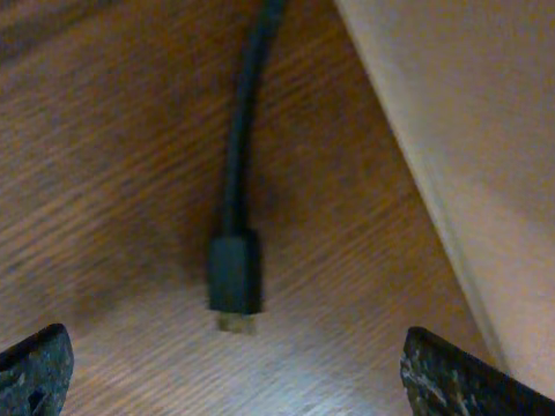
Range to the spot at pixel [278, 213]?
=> Roughly 11.0cm
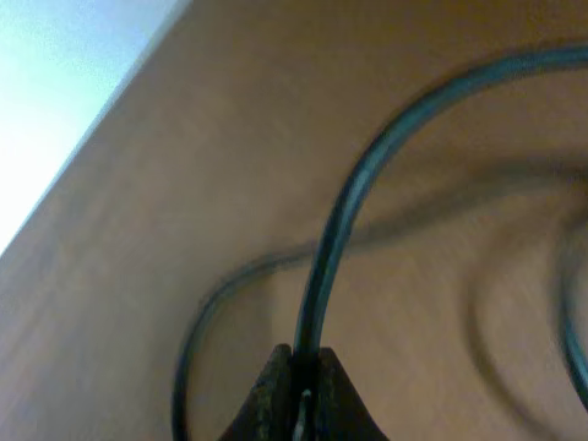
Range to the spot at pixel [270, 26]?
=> Roughly 29.9cm
